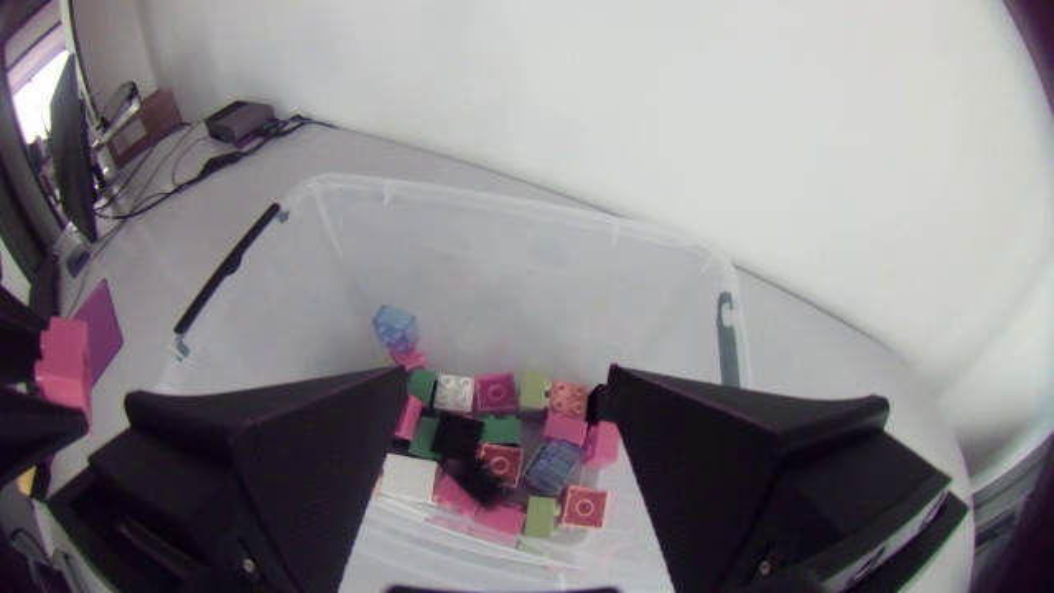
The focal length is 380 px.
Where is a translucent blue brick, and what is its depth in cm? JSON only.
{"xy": [392, 322], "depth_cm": 28.8}
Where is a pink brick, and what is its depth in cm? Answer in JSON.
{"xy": [601, 437], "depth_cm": 25.9}
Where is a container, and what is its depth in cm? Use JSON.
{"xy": [547, 287], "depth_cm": 24.4}
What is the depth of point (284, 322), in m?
0.221
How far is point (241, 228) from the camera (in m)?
0.463
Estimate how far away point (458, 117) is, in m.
0.524
